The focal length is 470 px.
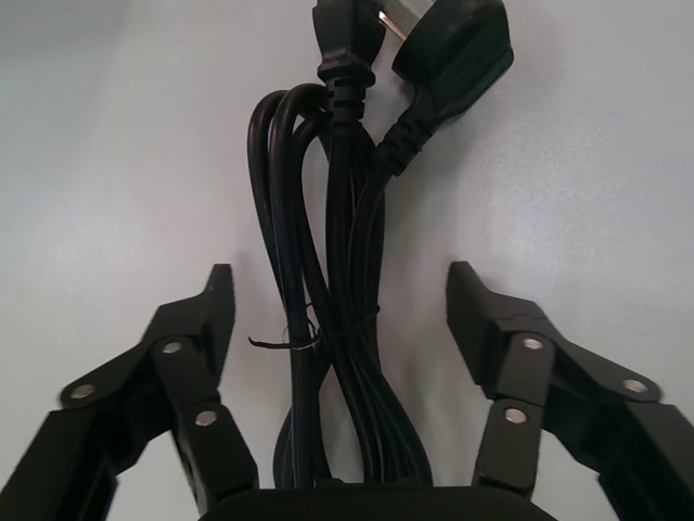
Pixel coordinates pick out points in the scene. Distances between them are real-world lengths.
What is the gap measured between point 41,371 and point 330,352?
125 mm

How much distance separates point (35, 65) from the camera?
0.18 m

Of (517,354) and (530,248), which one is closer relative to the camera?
(517,354)

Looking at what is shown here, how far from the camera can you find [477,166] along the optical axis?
6.50 inches

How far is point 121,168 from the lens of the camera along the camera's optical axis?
17.6cm

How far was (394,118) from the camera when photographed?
163mm

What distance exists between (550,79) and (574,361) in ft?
0.32

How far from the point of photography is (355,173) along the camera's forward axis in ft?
0.49

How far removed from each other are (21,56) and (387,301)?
17.2 centimetres

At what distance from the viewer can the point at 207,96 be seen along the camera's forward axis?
17.3 centimetres

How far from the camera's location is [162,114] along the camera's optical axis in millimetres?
174

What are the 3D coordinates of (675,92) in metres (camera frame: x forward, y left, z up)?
(0.161, -0.106, 0.054)

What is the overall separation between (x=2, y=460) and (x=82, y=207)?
0.12m

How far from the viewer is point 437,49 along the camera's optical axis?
13.5 centimetres

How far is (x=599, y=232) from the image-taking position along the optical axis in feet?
0.54

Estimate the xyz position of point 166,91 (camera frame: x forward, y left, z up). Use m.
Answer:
(0.173, 0.068, 0.064)

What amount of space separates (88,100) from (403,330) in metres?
0.15

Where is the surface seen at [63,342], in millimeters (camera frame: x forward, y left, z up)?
(182, 115, -33)

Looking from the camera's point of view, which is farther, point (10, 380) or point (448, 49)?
point (10, 380)

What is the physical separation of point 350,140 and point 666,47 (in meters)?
0.11

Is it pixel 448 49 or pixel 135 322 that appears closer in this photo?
pixel 448 49
